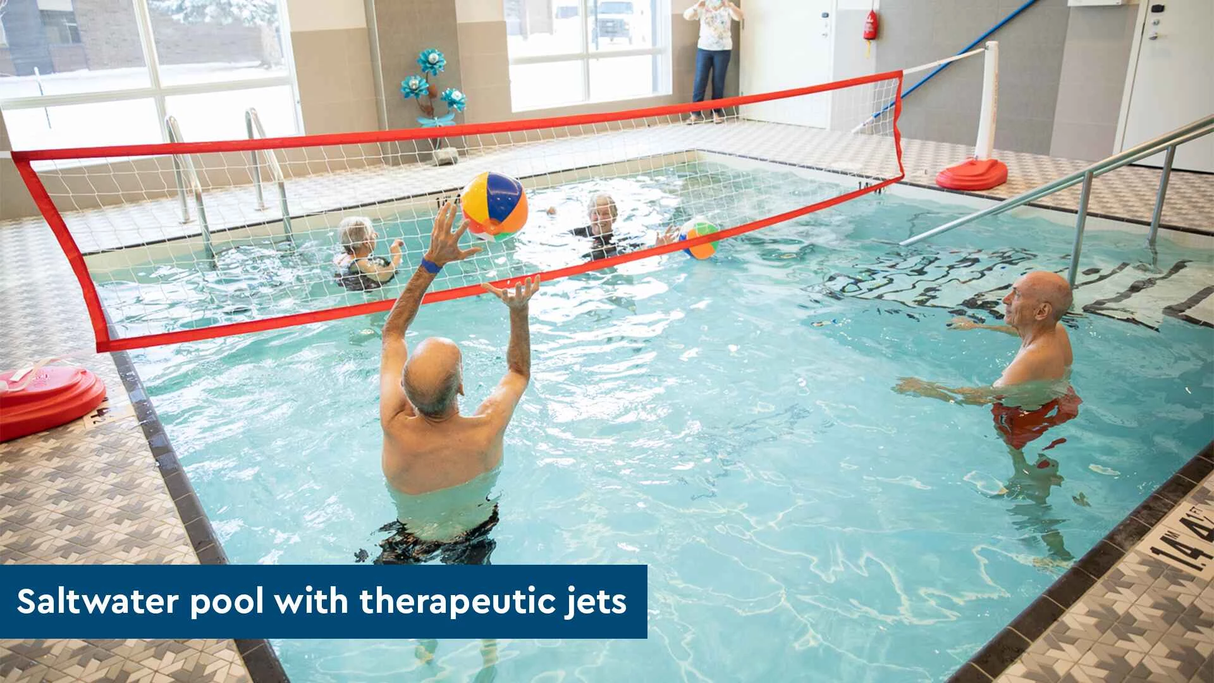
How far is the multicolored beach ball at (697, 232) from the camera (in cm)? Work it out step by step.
Edge pixels: (698, 219), (698, 259)
Real size ≈ 28.6 cm
Apparent size = 259 - 219 = 40 px
Focal length ≈ 780 px
Depth = focal length * real size / apparent size = 780 * 28.6 / 40 = 557.7 cm
